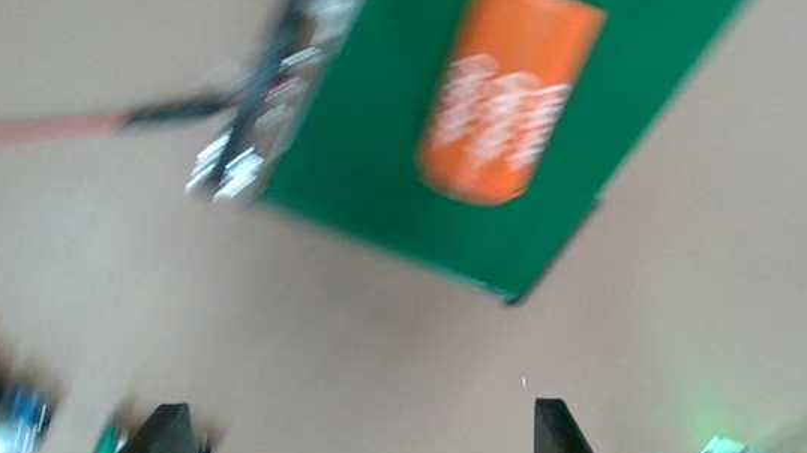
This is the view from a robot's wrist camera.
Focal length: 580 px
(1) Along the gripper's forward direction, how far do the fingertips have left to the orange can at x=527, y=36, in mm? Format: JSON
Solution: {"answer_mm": 58}
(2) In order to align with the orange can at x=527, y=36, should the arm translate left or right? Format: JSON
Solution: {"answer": "right"}
